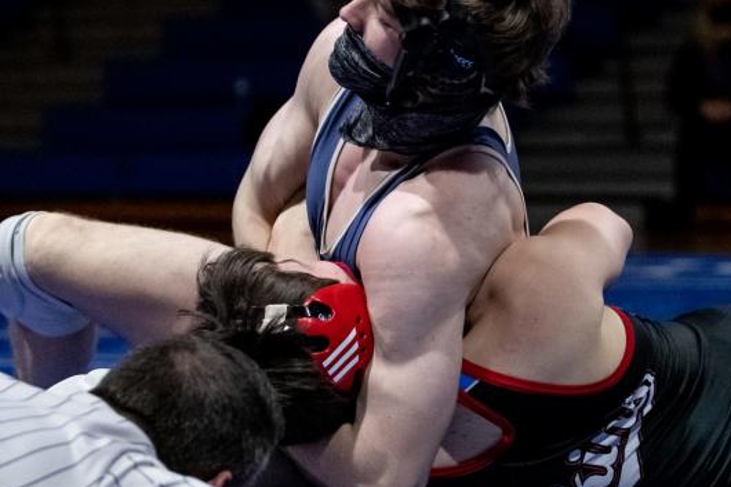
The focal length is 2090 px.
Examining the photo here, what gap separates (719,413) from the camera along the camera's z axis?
11.6 feet

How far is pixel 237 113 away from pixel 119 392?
9.86m

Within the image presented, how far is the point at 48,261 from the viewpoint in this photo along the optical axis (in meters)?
3.60

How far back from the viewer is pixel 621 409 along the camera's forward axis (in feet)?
11.3

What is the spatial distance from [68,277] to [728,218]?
28.0ft

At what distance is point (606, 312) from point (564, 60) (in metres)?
9.17

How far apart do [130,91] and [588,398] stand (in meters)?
10.1

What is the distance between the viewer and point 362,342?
3122 millimetres

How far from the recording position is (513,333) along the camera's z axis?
11.0 feet

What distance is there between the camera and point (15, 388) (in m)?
2.62

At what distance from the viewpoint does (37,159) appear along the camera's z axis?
506 inches

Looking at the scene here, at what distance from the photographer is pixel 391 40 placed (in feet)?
10.6

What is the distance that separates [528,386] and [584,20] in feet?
31.1

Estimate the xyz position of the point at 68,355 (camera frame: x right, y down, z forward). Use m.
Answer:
(-0.55, 0.21, 3.85)

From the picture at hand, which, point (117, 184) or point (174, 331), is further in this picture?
point (117, 184)

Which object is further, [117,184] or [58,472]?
[117,184]

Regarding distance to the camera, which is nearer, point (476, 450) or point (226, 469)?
point (226, 469)

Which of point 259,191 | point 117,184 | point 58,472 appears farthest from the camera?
point 117,184

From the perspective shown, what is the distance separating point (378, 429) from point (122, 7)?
39.3ft

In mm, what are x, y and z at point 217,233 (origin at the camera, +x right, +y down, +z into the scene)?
(-815, -53, 11494)

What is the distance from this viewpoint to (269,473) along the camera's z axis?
339cm

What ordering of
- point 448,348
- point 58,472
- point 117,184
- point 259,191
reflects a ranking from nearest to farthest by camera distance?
point 58,472, point 448,348, point 259,191, point 117,184

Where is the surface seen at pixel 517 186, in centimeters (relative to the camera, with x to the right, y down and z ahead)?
(25, -9, 341)
